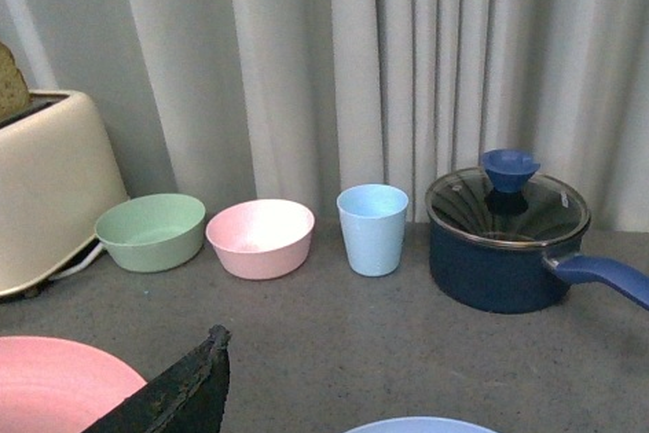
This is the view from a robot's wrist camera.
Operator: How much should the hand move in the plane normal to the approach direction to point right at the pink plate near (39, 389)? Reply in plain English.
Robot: The gripper should go 29 cm left and 24 cm down.
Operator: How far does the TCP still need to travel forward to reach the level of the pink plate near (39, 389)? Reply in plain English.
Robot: 22 cm from the fingertips.
